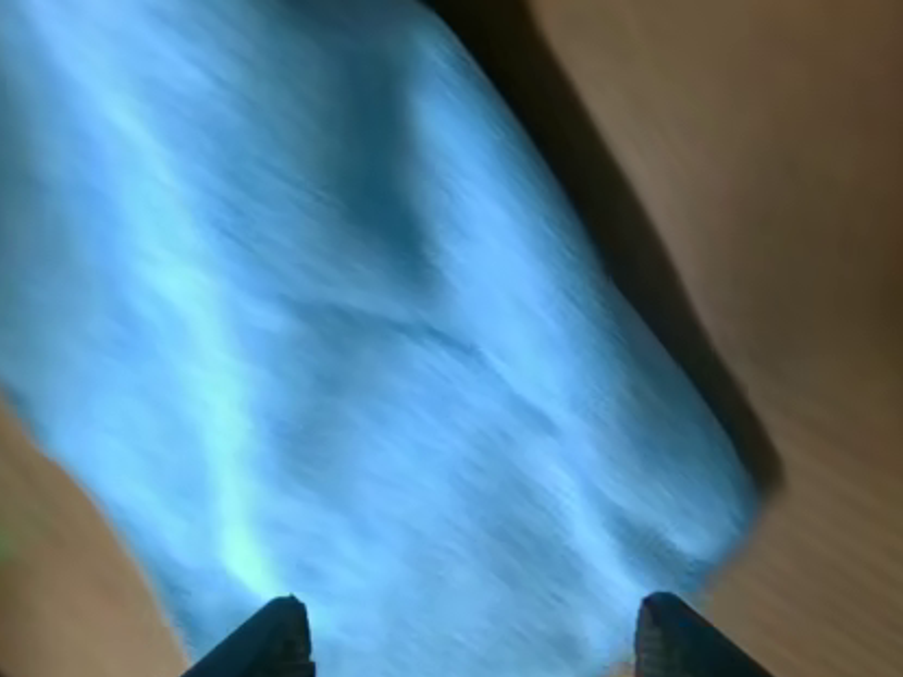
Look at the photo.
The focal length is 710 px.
Q1. Could you estimate how far the cloth at (x=212, y=203) is from the fingertips of the gripper? I need it in centimetres. No need to be exact. Digits only.
A1. 12

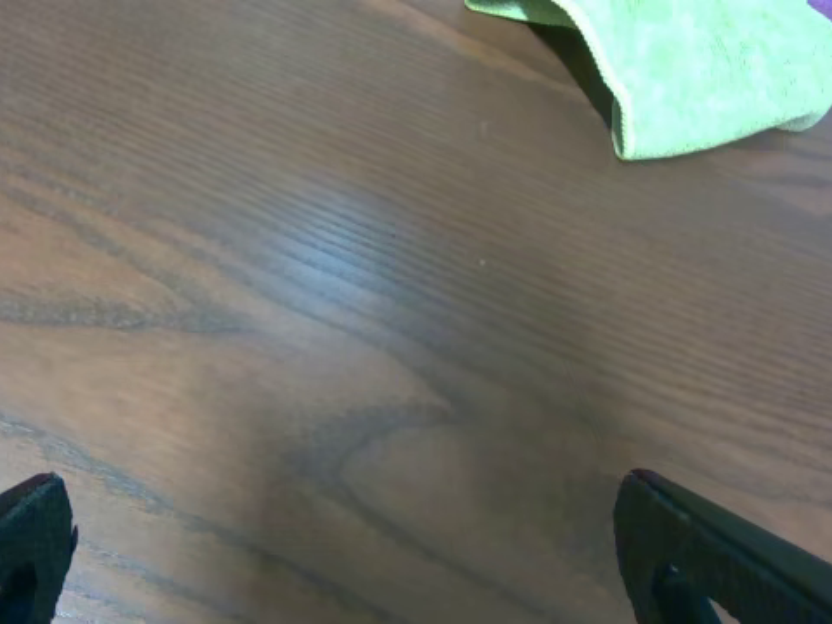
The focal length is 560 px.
Q2. Could you estimate how far the cloth at (x=723, y=70) is from the fingertips of the gripper? I need it in centimetres. No need to be exact. Digits only.
A2. 30

